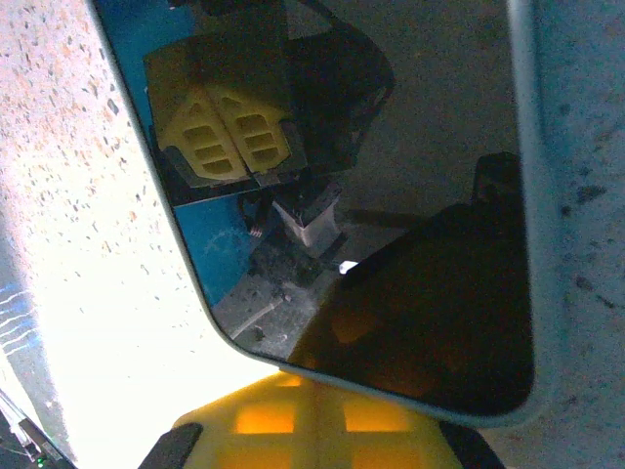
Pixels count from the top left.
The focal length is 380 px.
What is the distance between pixel (538, 72) and pixel (441, 31), measured point to point in mm? Roughly is fine.
12 mm.
Find the distance between pixel (538, 72) and the camera. Give it in mm. Roughly is fine.
43 mm.
which is deeper pixel (84, 362) or pixel (309, 153)
Pixel (84, 362).
